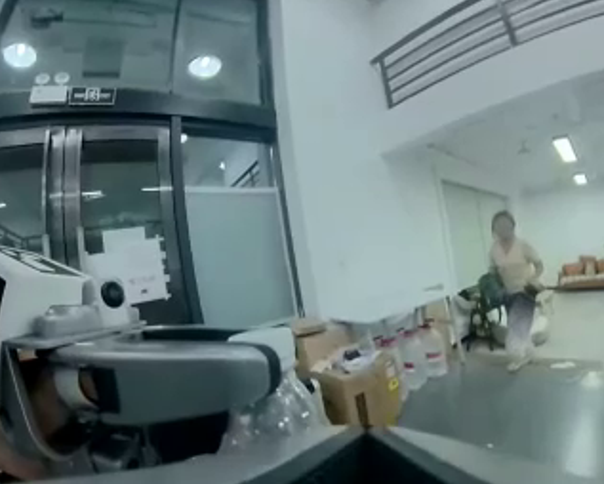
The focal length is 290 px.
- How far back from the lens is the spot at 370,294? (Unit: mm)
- Looks like 2778mm.
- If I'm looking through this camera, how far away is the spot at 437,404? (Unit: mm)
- It's about 1758mm away.
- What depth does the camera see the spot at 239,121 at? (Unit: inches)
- The camera is 101.3in from the spot at 239,121.
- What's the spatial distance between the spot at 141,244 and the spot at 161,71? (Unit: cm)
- I'd say 151.3cm.
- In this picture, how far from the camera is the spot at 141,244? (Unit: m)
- I'd estimate 2.077m.
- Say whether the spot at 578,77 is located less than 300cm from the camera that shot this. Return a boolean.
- true
